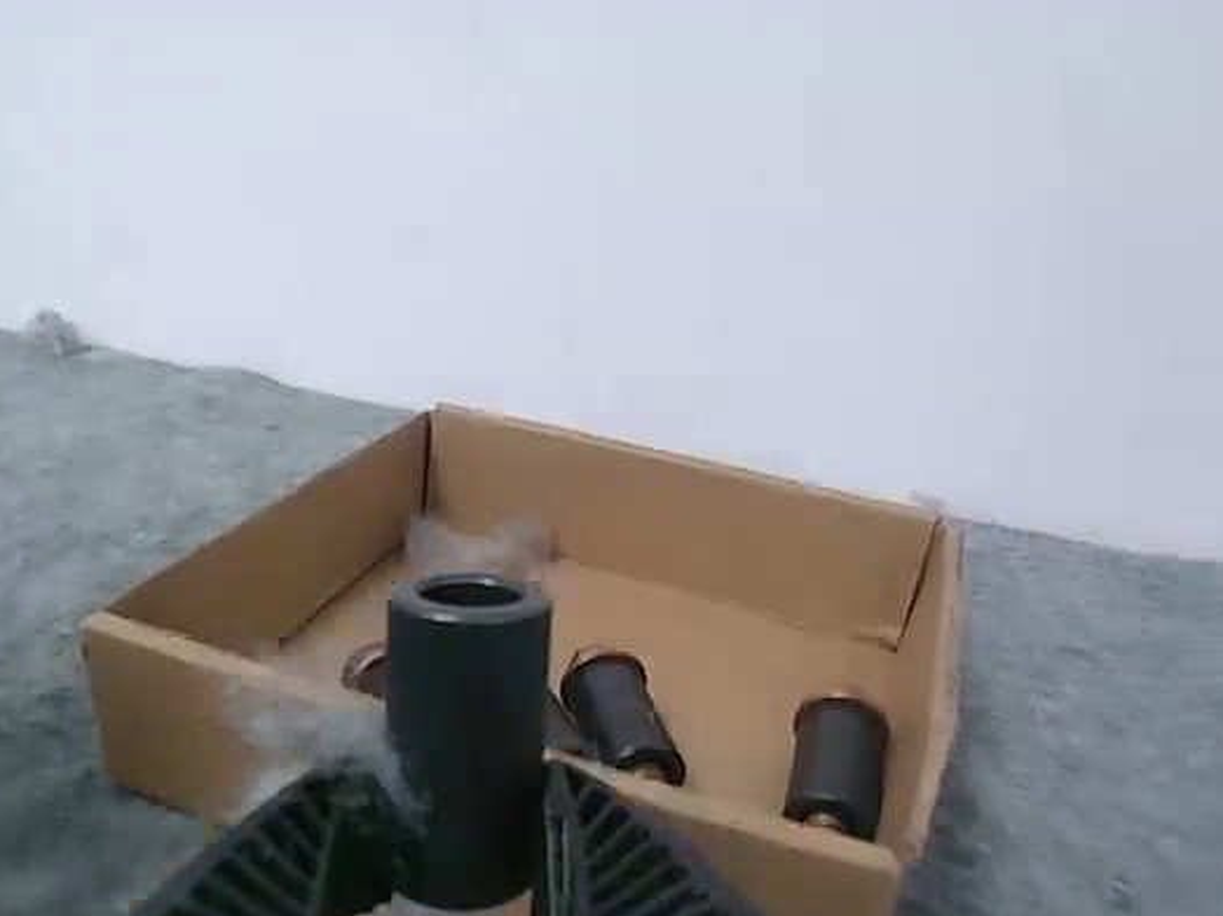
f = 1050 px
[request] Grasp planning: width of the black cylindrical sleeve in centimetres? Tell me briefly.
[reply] For the black cylindrical sleeve, the width is 1.7 centimetres.
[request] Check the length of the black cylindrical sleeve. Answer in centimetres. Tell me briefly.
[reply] From one end to the other, the black cylindrical sleeve is roughly 3.8 centimetres.
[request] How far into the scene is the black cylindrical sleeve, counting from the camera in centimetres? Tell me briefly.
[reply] The distance from the camera to the black cylindrical sleeve is 11.2 centimetres.
